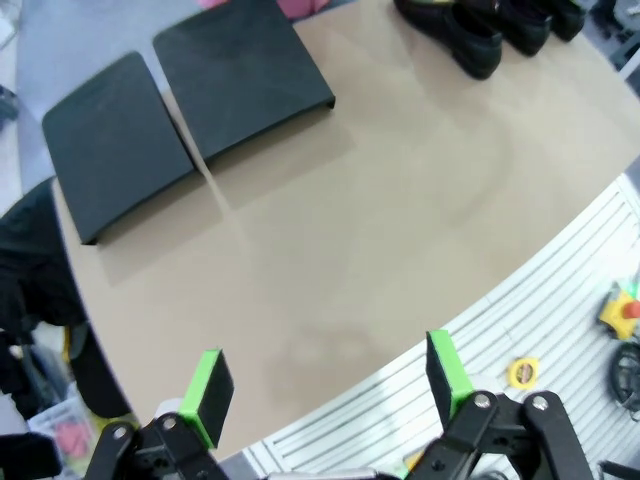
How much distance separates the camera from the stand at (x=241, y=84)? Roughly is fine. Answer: Around 49 centimeters
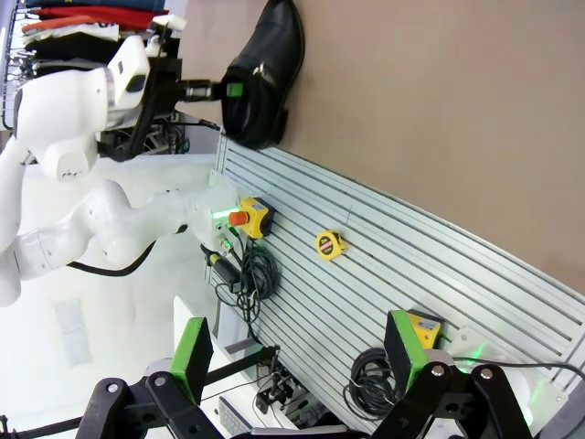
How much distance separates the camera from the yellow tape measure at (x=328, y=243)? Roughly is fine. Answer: Around 68 centimeters
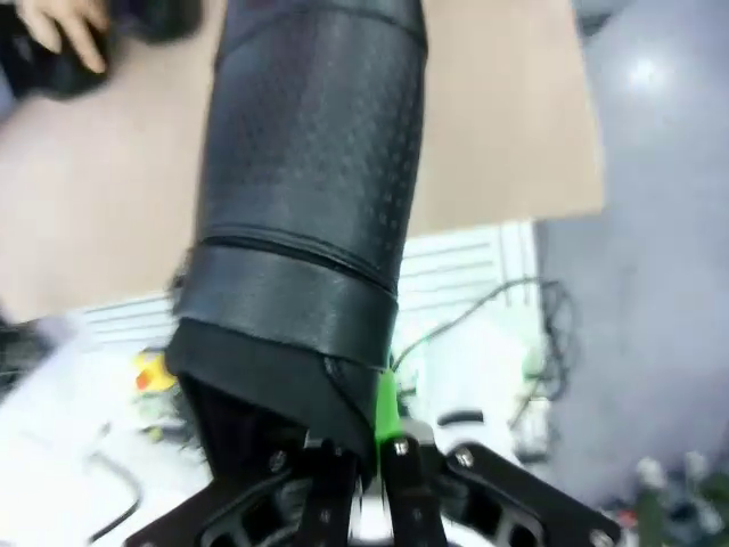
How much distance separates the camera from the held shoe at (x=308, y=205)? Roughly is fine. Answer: Around 9 centimeters
